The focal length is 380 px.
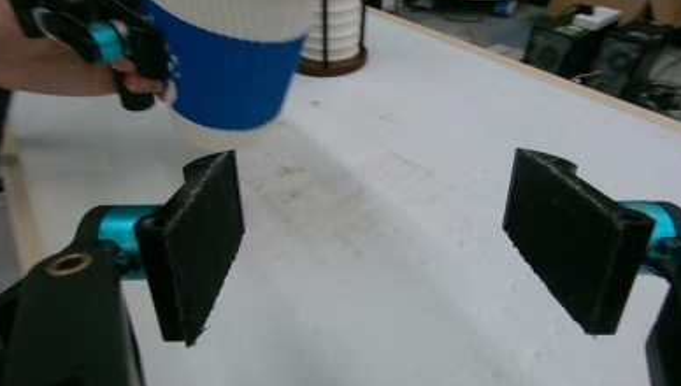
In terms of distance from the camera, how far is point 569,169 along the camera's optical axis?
9.2 cm

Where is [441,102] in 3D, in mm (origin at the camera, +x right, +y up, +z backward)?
(108, 96, -405)

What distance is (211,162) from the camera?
9.6 centimetres

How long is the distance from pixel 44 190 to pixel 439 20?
2734 mm

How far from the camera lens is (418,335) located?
0.210m

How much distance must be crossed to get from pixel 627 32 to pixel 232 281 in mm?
1785

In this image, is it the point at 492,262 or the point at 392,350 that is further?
the point at 492,262

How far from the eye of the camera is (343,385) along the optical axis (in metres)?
0.190

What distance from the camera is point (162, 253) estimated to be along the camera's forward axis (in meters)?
0.068

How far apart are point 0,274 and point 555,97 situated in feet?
1.867

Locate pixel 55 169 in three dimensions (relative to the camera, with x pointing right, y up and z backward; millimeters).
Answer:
(-239, 20, -320)

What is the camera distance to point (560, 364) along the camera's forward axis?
19.7cm

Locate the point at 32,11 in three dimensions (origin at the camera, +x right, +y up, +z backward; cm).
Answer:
(-14.3, 8.4, -17.7)

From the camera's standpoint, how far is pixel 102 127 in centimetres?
36.9

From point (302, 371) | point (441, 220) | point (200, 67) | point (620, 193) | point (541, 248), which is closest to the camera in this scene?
point (541, 248)

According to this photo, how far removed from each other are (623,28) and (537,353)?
1742 mm

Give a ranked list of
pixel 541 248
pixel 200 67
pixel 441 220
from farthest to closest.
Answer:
pixel 441 220
pixel 200 67
pixel 541 248

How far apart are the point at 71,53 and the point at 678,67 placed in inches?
102.15

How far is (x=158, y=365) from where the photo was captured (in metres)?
0.198

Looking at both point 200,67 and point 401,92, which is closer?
point 200,67

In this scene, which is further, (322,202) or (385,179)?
(385,179)

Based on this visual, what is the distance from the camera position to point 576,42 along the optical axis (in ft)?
4.509

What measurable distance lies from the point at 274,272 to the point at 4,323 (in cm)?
17.8
